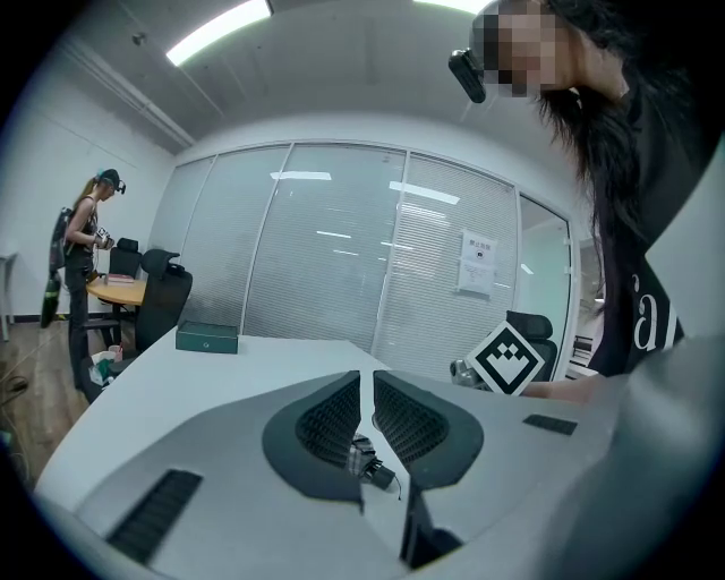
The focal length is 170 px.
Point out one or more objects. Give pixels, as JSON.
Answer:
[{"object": "umbrella", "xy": [370, 462]}]

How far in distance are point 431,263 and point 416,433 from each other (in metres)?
1.239

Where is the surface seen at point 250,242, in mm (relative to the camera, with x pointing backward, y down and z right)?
(-1261, -386, -941)

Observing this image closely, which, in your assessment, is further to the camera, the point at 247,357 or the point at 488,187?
the point at 488,187

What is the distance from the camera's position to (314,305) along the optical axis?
1.216 metres

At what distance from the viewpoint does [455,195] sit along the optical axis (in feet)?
3.919

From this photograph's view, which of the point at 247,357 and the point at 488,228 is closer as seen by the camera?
the point at 247,357

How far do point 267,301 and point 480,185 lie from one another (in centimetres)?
204.1

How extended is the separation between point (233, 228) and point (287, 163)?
75.8 cm

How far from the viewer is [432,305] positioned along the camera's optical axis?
1.176 metres

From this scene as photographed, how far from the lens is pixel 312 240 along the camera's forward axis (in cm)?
123.4

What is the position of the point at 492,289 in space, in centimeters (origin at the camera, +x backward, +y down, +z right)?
(-115.5, 0.4, 100.8)

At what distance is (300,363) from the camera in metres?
0.647

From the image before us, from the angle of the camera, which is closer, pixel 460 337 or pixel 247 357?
pixel 247 357

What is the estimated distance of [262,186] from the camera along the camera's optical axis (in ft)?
4.199

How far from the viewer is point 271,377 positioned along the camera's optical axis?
486mm

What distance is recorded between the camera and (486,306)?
115.4 centimetres

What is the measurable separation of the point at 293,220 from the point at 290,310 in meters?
0.711
